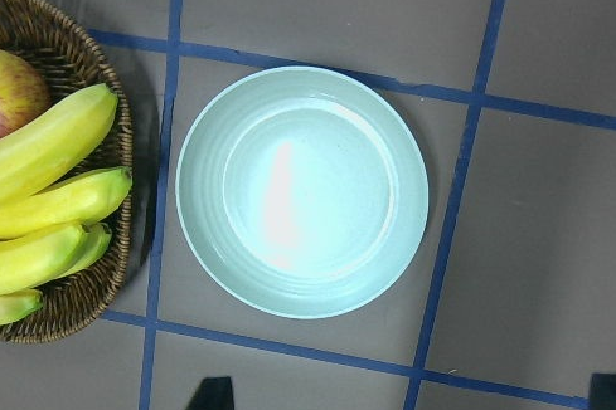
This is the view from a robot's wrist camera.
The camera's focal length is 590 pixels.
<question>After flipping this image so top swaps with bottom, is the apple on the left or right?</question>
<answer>Left.</answer>
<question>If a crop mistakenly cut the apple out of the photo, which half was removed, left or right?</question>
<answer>Left.</answer>
